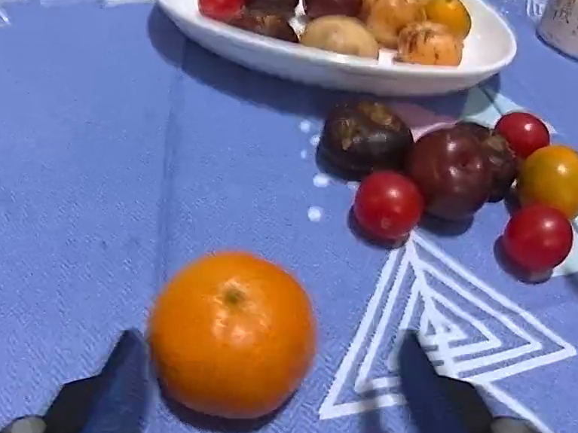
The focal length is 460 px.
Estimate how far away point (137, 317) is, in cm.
15.0
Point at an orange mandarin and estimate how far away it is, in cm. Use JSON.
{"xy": [231, 333], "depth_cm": 11.0}
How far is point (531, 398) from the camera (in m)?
0.139
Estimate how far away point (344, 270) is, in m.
0.173
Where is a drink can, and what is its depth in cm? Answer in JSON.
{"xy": [574, 10], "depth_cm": 33.2}
